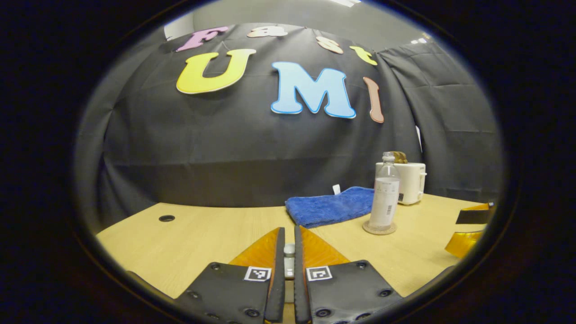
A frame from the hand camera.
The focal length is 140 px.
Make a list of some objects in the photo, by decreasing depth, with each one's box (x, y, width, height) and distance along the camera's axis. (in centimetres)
- brown letter I: [363, 77, 21, 46], 59.2 cm
- blue letter M: [271, 62, 85, 56], 54.1 cm
- blue towel: [285, 187, 89, 41], 43.7 cm
- yellow letter U: [176, 49, 80, 45], 40.6 cm
- clear plastic bottle: [367, 152, 33, 80], 24.3 cm

